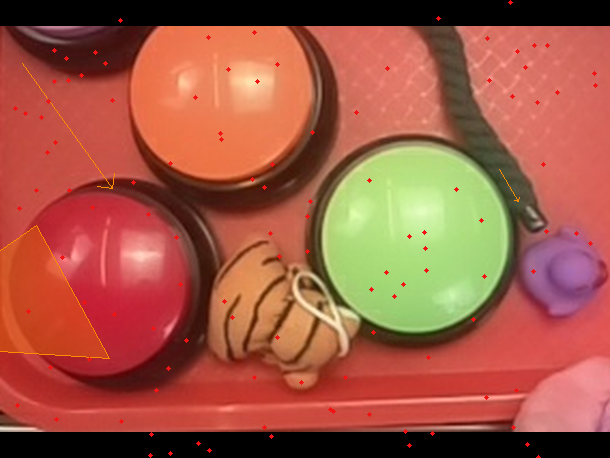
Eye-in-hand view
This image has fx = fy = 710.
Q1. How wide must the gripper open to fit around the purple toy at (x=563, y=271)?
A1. ~1.3 inches

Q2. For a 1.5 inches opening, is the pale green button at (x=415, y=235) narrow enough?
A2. no

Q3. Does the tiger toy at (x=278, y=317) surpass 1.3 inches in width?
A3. yes

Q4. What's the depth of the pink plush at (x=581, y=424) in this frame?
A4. ~10.6 inches

